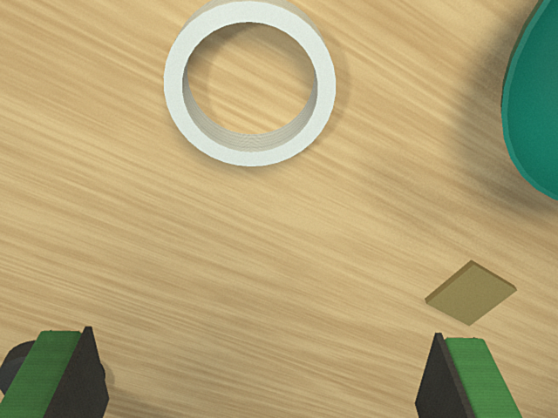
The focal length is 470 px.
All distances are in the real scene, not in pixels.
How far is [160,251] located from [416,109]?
0.211m

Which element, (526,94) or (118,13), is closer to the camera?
(118,13)

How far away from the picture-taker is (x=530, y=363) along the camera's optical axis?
1.504 ft

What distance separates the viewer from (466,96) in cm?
29.6

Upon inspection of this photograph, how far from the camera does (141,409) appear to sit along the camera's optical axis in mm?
484

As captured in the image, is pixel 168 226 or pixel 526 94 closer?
pixel 526 94

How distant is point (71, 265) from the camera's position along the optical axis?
14.46 inches

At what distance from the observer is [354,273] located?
0.382 m

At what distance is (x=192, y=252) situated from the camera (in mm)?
364

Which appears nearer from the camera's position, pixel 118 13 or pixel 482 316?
pixel 118 13

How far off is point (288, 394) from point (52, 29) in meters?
0.381

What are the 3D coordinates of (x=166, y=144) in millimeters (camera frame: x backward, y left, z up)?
(-309, 73, 42)

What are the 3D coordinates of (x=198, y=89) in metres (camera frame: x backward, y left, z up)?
(-0.288, 0.049, 0.073)

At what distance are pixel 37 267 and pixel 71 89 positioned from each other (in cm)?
15.7

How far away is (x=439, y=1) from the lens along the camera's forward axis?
0.861 ft

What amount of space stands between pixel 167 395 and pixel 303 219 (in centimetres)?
25.2

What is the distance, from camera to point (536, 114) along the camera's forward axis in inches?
11.47

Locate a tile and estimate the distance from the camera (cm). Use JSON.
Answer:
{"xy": [470, 293], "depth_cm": 39.1}
